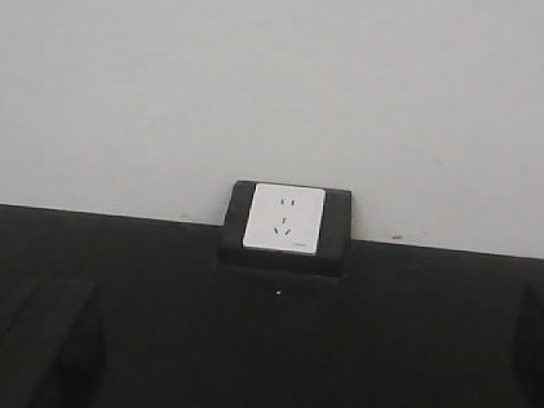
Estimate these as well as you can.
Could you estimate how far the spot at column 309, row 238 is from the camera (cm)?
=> 73.9
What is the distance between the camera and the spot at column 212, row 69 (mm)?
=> 748
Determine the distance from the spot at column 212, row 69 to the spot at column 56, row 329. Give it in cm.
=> 67.4
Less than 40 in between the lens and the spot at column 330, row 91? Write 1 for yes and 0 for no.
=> 1
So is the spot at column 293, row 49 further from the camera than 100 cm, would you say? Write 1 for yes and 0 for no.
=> 0
